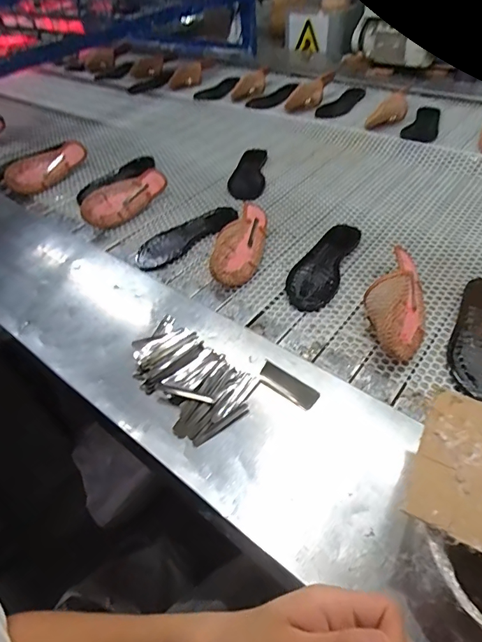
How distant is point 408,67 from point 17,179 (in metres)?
1.193

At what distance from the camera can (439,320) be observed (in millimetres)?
664

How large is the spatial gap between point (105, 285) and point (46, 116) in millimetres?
855

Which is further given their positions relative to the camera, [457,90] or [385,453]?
[457,90]

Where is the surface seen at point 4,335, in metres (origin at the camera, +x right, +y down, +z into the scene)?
(-0.496, 0.031, 0.852)

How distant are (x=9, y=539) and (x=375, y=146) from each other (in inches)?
53.91

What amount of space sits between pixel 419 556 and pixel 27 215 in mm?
1054

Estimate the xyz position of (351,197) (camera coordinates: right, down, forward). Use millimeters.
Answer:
(251, -281, 919)

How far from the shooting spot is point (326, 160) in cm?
104.3

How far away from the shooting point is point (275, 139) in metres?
1.144

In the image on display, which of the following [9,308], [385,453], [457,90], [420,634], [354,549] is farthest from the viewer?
[457,90]

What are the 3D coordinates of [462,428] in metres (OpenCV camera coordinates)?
(0.231, 0.112, 0.424)

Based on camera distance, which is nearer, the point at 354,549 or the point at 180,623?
the point at 180,623

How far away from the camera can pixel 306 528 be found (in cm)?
45.0

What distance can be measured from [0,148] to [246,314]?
1035mm

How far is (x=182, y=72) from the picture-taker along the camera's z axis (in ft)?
4.843

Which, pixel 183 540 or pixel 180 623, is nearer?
pixel 180 623

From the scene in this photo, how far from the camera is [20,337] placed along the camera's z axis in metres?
0.663

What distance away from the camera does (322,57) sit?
5.281 ft

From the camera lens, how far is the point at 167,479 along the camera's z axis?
111.6 centimetres

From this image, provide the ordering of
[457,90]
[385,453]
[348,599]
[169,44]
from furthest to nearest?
[169,44] > [457,90] > [385,453] > [348,599]

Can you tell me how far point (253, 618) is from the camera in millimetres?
268

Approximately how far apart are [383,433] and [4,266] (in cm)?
78.3
